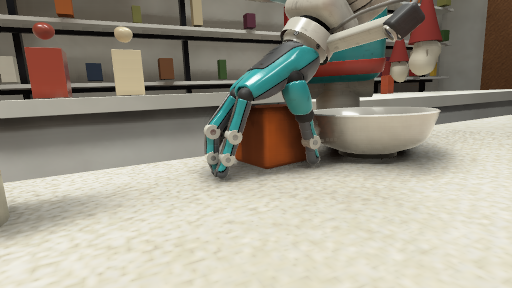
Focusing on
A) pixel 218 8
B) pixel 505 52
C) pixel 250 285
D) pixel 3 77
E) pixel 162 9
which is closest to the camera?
pixel 250 285

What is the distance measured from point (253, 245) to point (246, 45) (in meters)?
3.687

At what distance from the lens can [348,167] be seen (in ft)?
0.741

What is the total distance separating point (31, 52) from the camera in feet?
4.250

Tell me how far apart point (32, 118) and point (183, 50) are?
211.4 centimetres

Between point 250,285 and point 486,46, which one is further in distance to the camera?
point 486,46

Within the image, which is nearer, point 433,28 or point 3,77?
point 433,28

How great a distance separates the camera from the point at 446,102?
4.970ft

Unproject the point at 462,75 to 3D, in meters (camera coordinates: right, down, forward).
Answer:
(3.594, -1.192, 4.961)

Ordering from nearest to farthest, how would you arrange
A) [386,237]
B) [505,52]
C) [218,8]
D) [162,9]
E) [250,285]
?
1. [250,285]
2. [386,237]
3. [162,9]
4. [218,8]
5. [505,52]

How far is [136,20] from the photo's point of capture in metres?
2.522

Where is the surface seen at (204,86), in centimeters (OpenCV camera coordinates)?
(-55.4, -61.8, 306.5)

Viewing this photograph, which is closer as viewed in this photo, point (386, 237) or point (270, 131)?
point (386, 237)

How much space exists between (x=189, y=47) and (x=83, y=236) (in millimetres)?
3414

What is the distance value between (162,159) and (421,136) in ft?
3.918

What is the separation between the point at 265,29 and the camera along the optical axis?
11.999 feet

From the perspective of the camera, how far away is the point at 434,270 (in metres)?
0.094

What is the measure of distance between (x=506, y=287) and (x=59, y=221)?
18.6 centimetres

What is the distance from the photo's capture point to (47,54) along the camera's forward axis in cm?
132.2

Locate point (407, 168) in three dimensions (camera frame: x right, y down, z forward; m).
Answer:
(0.115, 0.019, 0.216)

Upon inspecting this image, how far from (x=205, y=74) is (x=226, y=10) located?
80.6cm

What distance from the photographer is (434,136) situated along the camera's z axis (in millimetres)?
351

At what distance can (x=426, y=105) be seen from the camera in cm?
144.5
